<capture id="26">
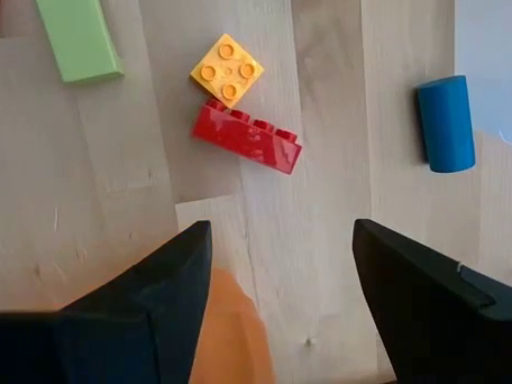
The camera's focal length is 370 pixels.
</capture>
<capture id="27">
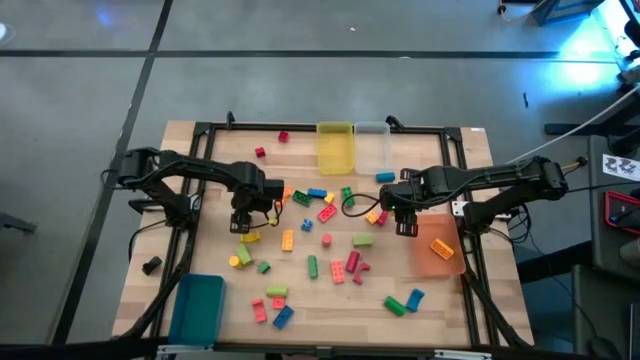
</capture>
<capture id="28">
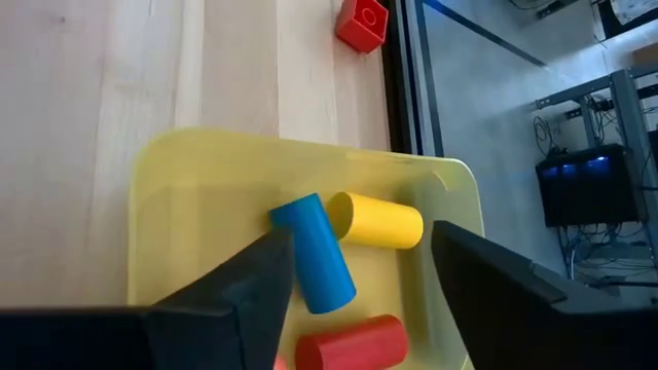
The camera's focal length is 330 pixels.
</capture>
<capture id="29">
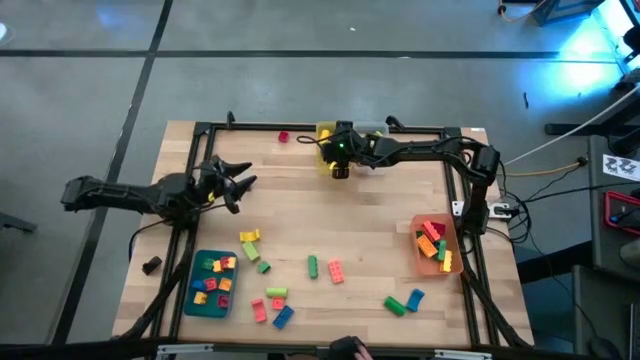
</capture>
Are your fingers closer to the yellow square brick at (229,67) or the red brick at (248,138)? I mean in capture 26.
Pretty sure it's the red brick.

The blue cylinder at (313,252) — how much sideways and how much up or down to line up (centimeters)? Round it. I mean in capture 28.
That's 2 cm left and 4 cm down.

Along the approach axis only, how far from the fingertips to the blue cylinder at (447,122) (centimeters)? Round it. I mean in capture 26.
It's 14 cm.

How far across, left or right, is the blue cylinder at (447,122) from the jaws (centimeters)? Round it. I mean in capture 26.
12 cm right, more or less.

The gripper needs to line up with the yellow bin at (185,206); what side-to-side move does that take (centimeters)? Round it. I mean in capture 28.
Roughly 8 cm left for the yellow bin at (185,206).

